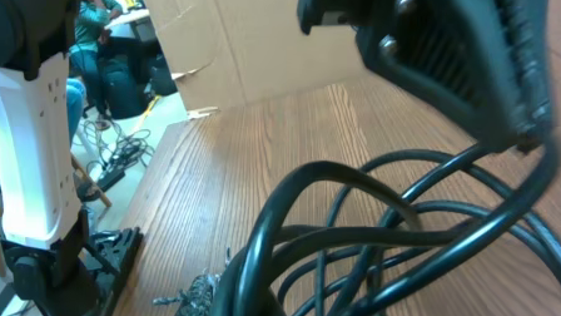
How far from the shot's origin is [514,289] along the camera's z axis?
416mm

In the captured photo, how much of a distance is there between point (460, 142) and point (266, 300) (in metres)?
0.623

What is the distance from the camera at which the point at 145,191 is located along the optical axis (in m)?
0.742

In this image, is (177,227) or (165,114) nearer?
(177,227)

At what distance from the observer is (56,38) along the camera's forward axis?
0.301 m

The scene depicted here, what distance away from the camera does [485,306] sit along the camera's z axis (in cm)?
40.8

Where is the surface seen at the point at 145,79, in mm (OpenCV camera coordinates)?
(-1204, -698, 3518)

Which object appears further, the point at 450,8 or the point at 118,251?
the point at 118,251

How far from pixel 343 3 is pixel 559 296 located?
14.72 inches

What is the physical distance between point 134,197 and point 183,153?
0.147m

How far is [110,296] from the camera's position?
0.500 metres

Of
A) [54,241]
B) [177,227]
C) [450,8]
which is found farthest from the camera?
[177,227]

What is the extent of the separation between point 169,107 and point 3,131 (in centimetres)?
327.8

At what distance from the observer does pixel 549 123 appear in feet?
0.425

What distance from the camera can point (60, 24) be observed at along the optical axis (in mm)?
298

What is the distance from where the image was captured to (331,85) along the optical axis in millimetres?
927

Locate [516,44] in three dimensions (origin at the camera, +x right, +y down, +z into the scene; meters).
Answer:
(0.075, -0.036, 0.135)

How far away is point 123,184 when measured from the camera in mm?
2565

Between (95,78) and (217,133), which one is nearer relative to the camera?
(217,133)

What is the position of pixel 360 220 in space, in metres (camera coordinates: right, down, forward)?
(0.102, 0.081, 0.546)

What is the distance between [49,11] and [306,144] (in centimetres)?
51.4

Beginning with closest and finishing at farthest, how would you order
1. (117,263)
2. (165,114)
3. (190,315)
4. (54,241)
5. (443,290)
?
(190,315) → (54,241) → (443,290) → (117,263) → (165,114)

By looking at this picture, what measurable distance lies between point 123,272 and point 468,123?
1.698 ft
